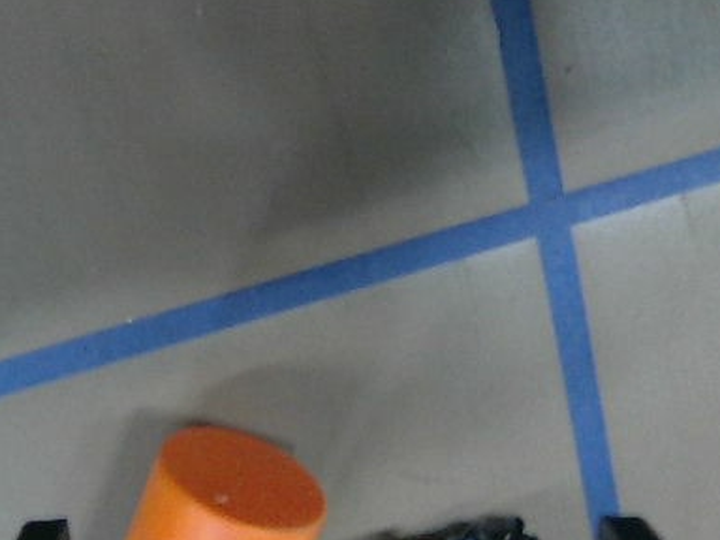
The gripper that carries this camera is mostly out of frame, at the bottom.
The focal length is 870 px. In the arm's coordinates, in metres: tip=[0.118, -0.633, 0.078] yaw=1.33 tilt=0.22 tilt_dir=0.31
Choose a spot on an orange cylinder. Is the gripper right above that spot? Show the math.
Orange cylinder: at (232, 514)
Going straight down, the gripper lands at: (282, 345)
Offset right in the image ≈ -0.018 m
Offset up in the image ≈ -0.023 m
Image right, in the arm's axes = (cos(yaw), sin(yaw)) = (cos(1.33), sin(1.33)) = (0.238, 0.971)
Image up, in the arm's axes = (-sin(yaw), cos(yaw)) = (-0.971, 0.238)
Move = offset right · image right + offset up · image up = -0.018 · (0.238, 0.971) + (-0.023) · (-0.971, 0.238) = (0.018, -0.023) m
Goal = tip + move = (0.118, -0.633) + (0.018, -0.023) = (0.136, -0.656) m
Distance to move = √(0.018² + (-0.023)²) = 0.029 m
Lined up (within 0.02 m)? 0.029 ≥ 0.02, so no
